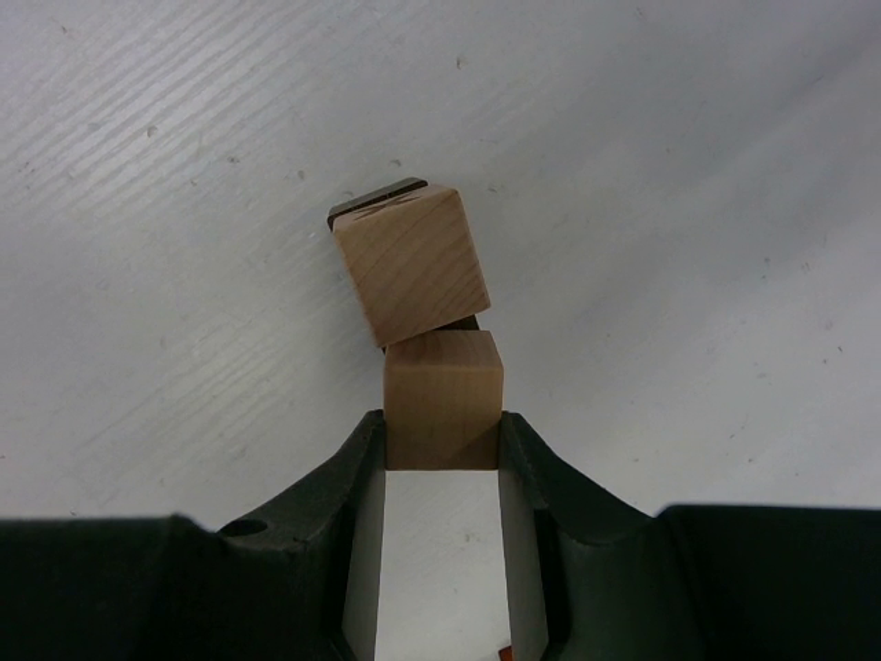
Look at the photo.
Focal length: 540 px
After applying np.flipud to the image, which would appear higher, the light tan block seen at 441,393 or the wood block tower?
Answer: The light tan block
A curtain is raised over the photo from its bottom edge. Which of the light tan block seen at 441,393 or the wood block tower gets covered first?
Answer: The light tan block
